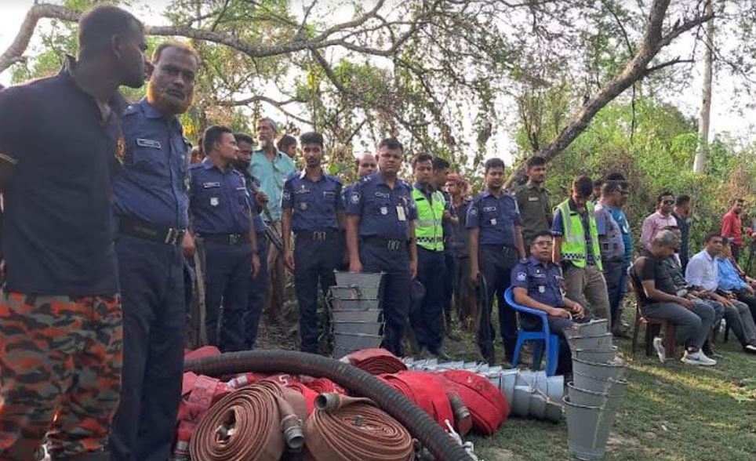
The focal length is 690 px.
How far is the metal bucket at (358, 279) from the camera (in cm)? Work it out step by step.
Endpoints: (335, 279), (380, 280)
True span ~ 34.2 cm
Span in the image = sqrt((380 - 335)**2 + (280 - 279)**2) = 45 px
Depth = focal length * true span / span in the image = 690 * 34.2 / 45 = 524.4 cm
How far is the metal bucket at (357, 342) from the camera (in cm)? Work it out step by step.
Endpoints: (333, 342), (381, 342)
True span ~ 36.2 cm
Span in the image = 381 - 333 = 48 px
Depth = focal length * true span / span in the image = 690 * 36.2 / 48 = 520.4 cm
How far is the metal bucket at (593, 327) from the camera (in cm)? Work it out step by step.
Endpoints: (574, 326), (608, 323)
True span ~ 23.9 cm
Span in the image = sqrt((608 - 574)**2 + (326 - 323)**2) = 34 px
Depth = focal length * true span / span in the image = 690 * 23.9 / 34 = 485.0 cm
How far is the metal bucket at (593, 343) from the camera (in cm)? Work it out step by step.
Endpoints: (568, 344), (612, 339)
True span ~ 30.0 cm
Span in the image = sqrt((612 - 568)**2 + (344 - 339)**2) = 44 px
Depth = focal length * true span / span in the image = 690 * 30.0 / 44 = 470.5 cm
